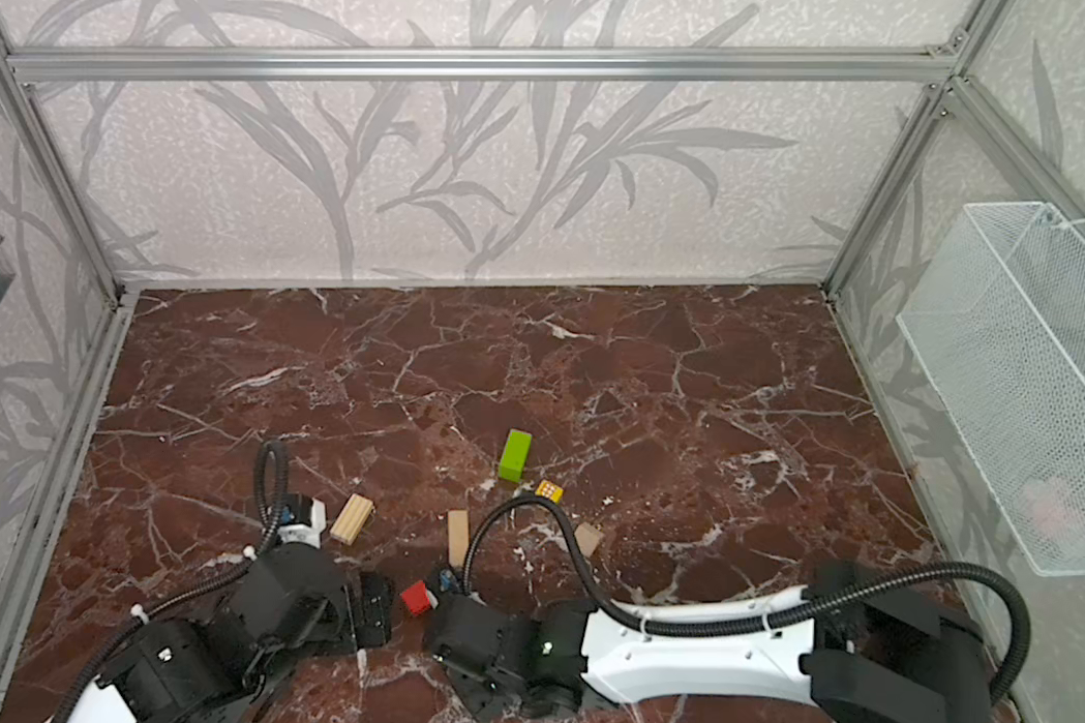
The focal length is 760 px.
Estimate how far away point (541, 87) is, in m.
1.024
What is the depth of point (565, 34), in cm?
96.5
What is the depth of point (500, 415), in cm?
108.6
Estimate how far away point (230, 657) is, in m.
0.570
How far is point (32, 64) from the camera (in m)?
0.959
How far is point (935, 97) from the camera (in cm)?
99.6
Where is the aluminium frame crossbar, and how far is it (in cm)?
(27, 64), 95.7 cm
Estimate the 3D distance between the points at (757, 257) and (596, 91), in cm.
43.1
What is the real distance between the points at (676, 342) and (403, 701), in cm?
65.7
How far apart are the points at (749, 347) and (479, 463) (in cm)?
47.2
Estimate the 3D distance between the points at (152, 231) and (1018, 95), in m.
1.182
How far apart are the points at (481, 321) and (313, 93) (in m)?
0.418
